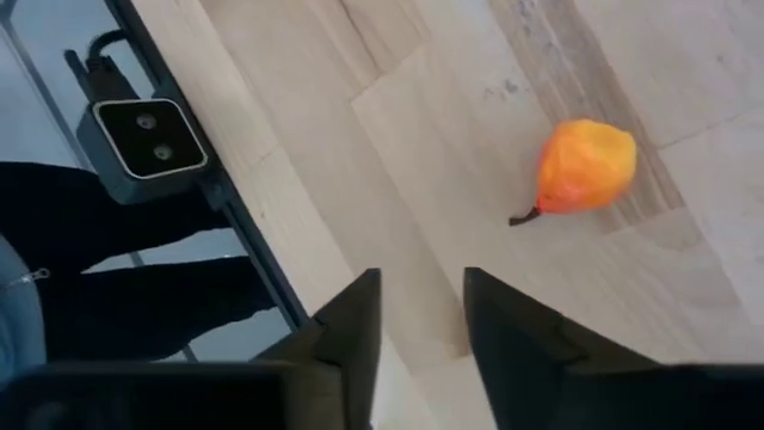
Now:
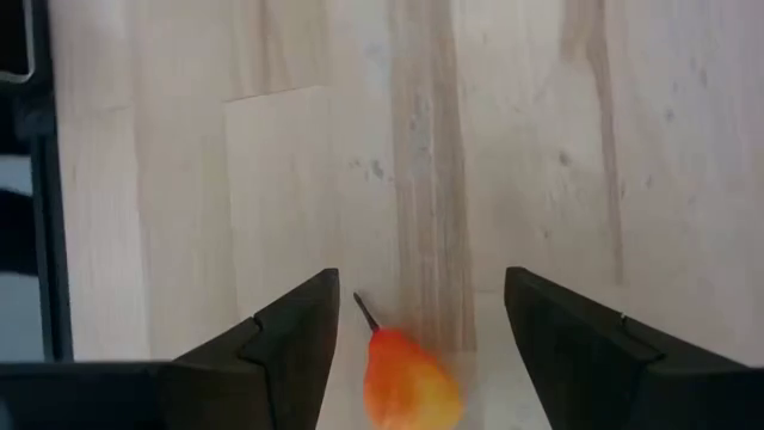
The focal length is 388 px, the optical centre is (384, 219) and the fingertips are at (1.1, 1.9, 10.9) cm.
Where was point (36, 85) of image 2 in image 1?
[211, 164]
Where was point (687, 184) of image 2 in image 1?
out of view
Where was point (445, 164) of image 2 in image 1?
[576, 46]
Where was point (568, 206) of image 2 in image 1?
[740, 16]
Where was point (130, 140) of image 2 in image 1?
[292, 171]
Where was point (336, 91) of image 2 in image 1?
[441, 41]
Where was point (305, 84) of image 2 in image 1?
[409, 50]
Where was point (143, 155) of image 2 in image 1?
[307, 178]
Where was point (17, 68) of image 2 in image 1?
[194, 160]
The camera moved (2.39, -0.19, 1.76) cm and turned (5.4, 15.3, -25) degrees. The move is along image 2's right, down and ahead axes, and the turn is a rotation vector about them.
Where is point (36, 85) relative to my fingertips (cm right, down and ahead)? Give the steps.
Same point in image 1: (211, 164)
Lens distortion: small
With the camera's turn undone = (211, 164) rotated by (-5.4, -15.3, 25) degrees = (116, 92)
Shift in x = 116 - 36 = 80 px
Pixels from centre = 116 - 384 = -268 px
Depth = (focal length * move right - pixels from centre * move ahead) / shift = (388 * 2.39 - (-268) * 1.76) / 80 = (927.32 - (-471.68)) / 80 = 1399 / 80 = 17.5 cm
Right of the camera: about -15.9 cm
Down from the camera: about -6.1 cm
From the fingertips = (right, down, depth) - fingertips = (-15.9, -6.1, 17.5) - (1.1, 1.9, 10.9) = (-17.0, -8.0, 6.6) cm
Would the fingertips close on that exact spot? no
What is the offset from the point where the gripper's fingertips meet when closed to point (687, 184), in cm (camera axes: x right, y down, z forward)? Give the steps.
Same point in image 1: out of view, so can't triangulate
Depth: about 11.4 cm
Right of the camera = (x - centre x) * depth / focal length = (687 - 384) * 11.4 / 388 = 8.9 cm
Down from the camera = (y - centre y) * depth / focal length = (184 - 219) * 11.4 / 388 = -1.0 cm
From the fingertips = (right, down, depth) - fingertips = (8.9, -1.0, 11.4) - (1.1, 1.9, 10.9) = (7.8, -2.9, 0.5) cm
Would the fingertips close on that exact spot? no
